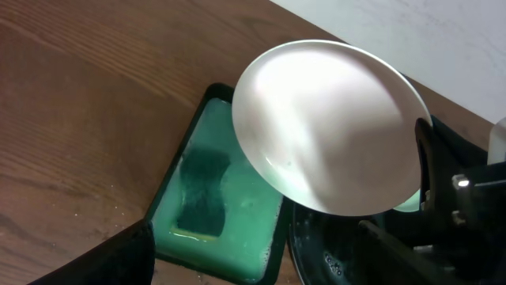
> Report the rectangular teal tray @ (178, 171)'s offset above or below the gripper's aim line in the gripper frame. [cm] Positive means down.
13.0
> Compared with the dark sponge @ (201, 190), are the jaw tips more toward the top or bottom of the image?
bottom
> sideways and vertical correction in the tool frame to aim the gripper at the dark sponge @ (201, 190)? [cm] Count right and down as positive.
(-7.8, 15.5)
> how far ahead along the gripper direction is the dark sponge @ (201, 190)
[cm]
23.6
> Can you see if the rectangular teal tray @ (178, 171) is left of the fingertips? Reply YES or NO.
YES
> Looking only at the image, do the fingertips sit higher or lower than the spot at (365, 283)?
higher
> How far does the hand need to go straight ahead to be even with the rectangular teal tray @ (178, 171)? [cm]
24.7
